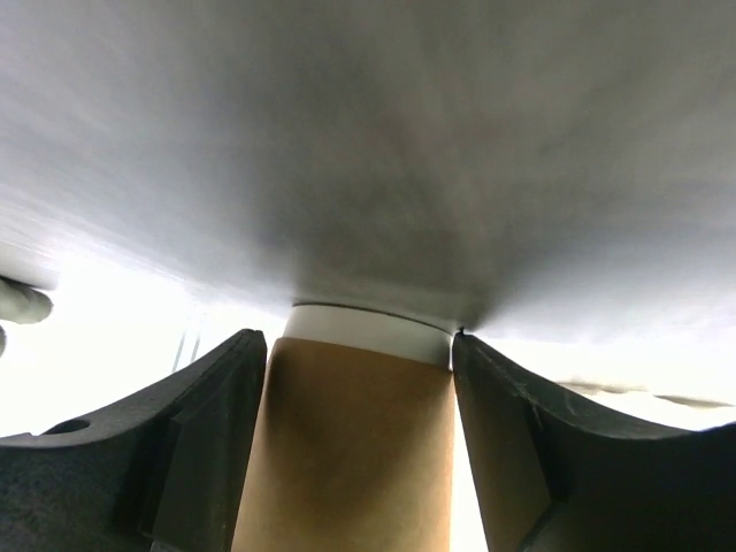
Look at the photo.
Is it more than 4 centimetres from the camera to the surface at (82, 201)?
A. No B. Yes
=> B.
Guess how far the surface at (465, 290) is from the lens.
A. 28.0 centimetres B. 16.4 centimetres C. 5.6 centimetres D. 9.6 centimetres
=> D.
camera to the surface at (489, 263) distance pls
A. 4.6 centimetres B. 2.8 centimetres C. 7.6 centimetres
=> C.
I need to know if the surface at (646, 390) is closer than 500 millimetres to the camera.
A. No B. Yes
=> B.
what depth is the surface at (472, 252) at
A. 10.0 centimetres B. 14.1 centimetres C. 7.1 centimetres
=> C.
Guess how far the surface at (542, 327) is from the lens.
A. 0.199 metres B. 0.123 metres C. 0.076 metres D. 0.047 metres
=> B.
